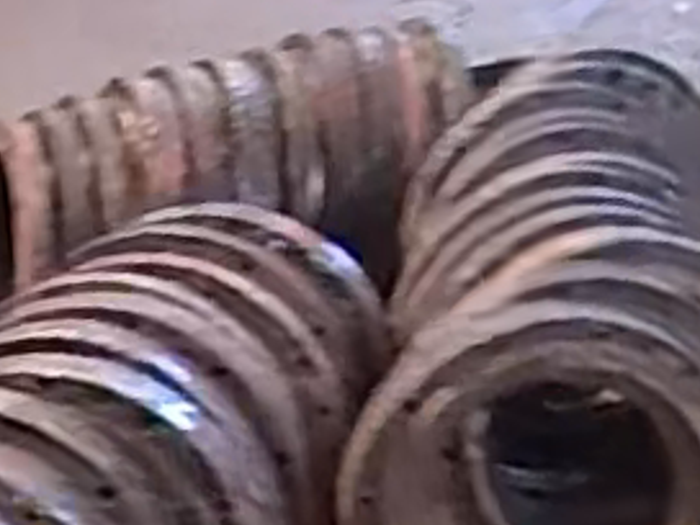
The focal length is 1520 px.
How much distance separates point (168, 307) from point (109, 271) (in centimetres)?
5.6

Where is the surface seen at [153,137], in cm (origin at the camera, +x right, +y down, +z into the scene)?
(-14.4, -9.1, 111.4)

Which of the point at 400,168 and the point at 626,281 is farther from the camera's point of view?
the point at 400,168

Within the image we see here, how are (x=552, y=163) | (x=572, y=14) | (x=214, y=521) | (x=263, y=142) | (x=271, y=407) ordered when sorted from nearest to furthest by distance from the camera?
(x=214, y=521), (x=271, y=407), (x=552, y=163), (x=263, y=142), (x=572, y=14)

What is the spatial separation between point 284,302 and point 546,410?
0.267m

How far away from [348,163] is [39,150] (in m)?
0.227

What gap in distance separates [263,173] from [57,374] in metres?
0.345

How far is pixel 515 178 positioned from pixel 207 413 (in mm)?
299

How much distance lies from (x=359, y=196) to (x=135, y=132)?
17.4cm

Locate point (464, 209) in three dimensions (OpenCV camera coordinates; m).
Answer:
(0.077, -0.036, 1.022)

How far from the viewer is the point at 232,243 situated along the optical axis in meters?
0.944

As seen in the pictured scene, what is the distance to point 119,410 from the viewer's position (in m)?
0.805

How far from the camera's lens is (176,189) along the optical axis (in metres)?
1.105

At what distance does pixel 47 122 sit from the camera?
3.670ft

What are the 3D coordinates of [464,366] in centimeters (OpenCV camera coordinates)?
(6.4, 5.8, 84.9)

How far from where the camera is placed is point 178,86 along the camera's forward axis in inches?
45.30

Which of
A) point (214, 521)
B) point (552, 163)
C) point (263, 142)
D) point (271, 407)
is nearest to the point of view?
point (214, 521)

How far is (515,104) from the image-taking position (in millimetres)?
1131

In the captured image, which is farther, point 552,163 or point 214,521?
point 552,163

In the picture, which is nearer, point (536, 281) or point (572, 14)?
point (536, 281)

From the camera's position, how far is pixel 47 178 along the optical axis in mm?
1096

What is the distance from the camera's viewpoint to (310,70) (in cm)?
122.7

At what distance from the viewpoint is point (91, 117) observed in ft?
3.685
